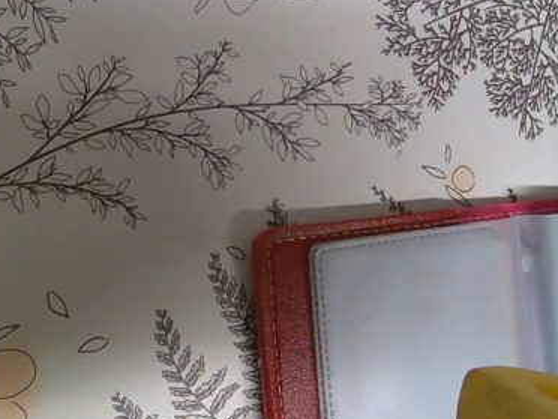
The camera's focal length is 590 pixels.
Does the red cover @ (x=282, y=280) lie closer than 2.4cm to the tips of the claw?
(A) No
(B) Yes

(A) No

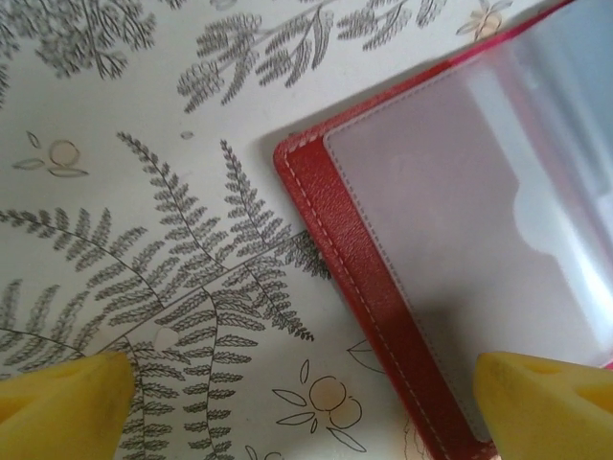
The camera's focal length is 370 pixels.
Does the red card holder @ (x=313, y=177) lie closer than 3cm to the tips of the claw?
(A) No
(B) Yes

(A) No

